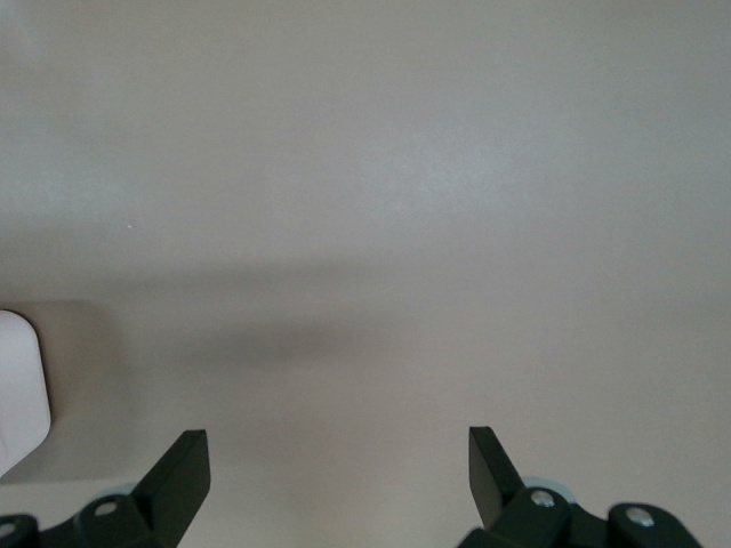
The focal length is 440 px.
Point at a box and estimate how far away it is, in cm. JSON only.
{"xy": [19, 389], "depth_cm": 53.3}
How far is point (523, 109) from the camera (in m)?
0.535
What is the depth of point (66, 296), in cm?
57.7
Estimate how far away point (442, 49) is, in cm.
52.7
